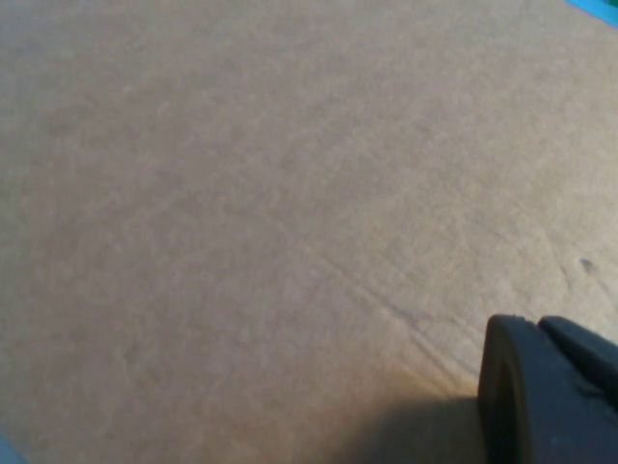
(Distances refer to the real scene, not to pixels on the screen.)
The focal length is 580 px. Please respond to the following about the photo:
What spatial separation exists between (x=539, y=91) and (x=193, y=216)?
0.571ft

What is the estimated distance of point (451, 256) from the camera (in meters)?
0.179

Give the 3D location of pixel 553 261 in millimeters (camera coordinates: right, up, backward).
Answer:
(80, -7, -188)

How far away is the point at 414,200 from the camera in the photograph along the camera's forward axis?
0.193m

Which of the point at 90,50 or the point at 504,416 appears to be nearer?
the point at 504,416

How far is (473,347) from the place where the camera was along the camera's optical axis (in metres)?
0.157

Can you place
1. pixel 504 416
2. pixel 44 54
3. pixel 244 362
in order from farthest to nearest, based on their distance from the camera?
pixel 44 54 → pixel 244 362 → pixel 504 416

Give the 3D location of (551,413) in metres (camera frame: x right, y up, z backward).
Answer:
(0.033, -0.023, -0.079)

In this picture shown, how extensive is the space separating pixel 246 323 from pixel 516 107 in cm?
16.3

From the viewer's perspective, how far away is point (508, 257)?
0.604ft

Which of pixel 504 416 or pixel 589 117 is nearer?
pixel 504 416

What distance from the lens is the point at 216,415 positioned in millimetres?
130

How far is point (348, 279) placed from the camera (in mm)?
164

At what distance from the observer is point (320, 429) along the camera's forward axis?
0.434 feet

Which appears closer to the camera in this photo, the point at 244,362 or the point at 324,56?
the point at 244,362

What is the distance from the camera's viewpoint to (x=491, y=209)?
19.9 centimetres

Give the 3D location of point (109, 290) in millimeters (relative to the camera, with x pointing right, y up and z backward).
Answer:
(-48, -13, -145)

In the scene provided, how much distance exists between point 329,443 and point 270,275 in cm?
4.8

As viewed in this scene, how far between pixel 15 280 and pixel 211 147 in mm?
73

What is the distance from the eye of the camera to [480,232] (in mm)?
190

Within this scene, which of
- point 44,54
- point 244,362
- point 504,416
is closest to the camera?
point 504,416

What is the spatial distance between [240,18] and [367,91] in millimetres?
64

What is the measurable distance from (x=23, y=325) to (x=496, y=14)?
0.274 m
